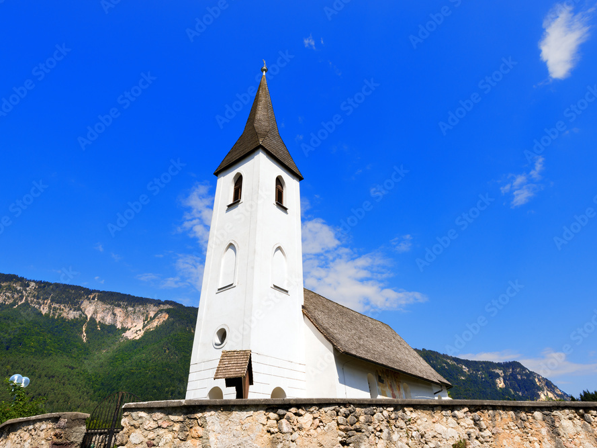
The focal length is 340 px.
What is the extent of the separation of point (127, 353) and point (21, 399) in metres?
53.1

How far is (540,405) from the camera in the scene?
24.8 ft

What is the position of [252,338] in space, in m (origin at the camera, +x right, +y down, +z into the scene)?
(-1.83, 4.56, 13.71)

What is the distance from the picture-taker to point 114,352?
72.8 m

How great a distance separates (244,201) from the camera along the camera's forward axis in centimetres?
1777

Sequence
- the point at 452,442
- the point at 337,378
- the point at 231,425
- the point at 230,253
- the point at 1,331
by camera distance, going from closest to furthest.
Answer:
the point at 231,425
the point at 452,442
the point at 337,378
the point at 230,253
the point at 1,331

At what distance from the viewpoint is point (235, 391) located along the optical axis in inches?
506

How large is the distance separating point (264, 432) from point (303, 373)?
34.1ft

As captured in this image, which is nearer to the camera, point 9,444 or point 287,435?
point 287,435

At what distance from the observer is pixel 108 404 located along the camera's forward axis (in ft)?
27.4

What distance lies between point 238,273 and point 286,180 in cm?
680

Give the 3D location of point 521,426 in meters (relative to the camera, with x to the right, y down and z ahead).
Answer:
(4.60, 4.19, 7.19)

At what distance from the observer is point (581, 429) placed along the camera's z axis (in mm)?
7876

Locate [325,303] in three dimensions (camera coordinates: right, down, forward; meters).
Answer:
(1.62, 4.86, 20.95)

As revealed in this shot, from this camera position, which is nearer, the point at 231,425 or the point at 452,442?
the point at 231,425

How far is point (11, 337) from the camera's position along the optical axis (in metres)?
62.8

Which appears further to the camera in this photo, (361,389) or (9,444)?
(361,389)

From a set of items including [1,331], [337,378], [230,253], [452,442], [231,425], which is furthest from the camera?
[1,331]

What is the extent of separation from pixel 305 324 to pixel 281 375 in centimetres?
302

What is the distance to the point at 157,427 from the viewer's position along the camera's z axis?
18.5ft

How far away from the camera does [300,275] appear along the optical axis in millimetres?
18049

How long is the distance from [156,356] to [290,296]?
184 ft

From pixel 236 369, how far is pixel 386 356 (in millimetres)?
9866
